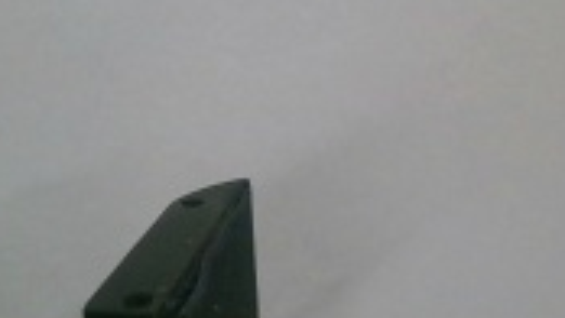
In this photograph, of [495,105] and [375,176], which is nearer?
[375,176]

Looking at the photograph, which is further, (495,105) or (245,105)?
(495,105)

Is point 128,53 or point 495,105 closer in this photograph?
point 128,53

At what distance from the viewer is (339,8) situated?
201 millimetres

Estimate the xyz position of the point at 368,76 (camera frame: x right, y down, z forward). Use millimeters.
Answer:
(24, -22, 192)

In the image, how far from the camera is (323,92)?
0.611ft

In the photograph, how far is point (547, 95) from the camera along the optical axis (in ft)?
0.68

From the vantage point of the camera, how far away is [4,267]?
14.6 centimetres

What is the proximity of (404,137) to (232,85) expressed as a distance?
0.152 feet

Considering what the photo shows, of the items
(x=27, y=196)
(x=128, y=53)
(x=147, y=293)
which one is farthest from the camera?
(x=128, y=53)

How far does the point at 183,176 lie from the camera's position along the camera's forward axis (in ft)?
0.54

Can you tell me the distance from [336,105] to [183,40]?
0.04 metres

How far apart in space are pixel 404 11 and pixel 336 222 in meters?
0.07

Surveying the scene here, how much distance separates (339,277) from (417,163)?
4.0 centimetres

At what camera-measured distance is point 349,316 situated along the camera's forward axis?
158 millimetres

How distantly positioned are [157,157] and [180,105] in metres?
0.01

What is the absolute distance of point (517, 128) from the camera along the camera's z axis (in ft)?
0.65

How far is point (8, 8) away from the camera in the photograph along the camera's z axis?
0.572 ft

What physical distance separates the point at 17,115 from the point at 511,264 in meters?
0.12

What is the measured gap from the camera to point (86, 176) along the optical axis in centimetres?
15.9

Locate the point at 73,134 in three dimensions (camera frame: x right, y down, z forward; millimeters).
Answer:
(-45, -5, 163)

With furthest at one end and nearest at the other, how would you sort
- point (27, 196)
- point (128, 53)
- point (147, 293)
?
point (128, 53)
point (27, 196)
point (147, 293)

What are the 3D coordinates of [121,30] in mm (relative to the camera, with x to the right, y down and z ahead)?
(-37, -30, 179)
